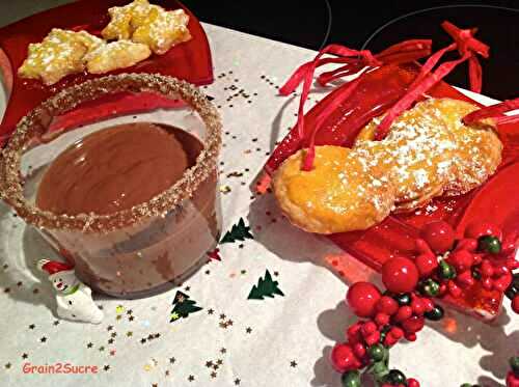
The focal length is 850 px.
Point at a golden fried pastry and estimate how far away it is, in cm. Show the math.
Location: (332, 192)
Endpoints: (273, 184), (393, 199)
Apparent size = √((393 - 273)² + (199 - 184)²) = 121 px
Actual size ≈ 4.8 cm
Depth = focal length · actual size / apparent size = 850 · 4.8 / 121 = 33.7 cm
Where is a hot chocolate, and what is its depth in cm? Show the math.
Location: (126, 187)
Endpoints: (97, 133), (167, 282)
Apparent size = √((167 - 97)² + (282 - 133)²) = 165 px
Actual size ≈ 6.7 cm
Depth = focal length · actual size / apparent size = 850 · 6.7 / 165 = 34.5 cm
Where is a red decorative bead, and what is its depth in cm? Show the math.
Location: (362, 299)
Endpoints: (361, 282), (364, 316)
Apparent size = √((364 - 361)² + (316 - 282)²) = 34 px
Actual size ≈ 1.3 cm
Depth = focal length · actual size / apparent size = 850 · 1.3 / 34 = 32.5 cm
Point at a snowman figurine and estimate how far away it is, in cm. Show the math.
Location: (71, 293)
Endpoints: (46, 259), (92, 323)
Apparent size = √((92 - 46)² + (323 - 259)²) = 79 px
Actual size ≈ 3.2 cm
Depth = focal length · actual size / apparent size = 850 · 3.2 / 79 = 34.4 cm
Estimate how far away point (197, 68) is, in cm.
44.8
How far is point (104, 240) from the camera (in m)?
0.327
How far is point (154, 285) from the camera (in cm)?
35.6
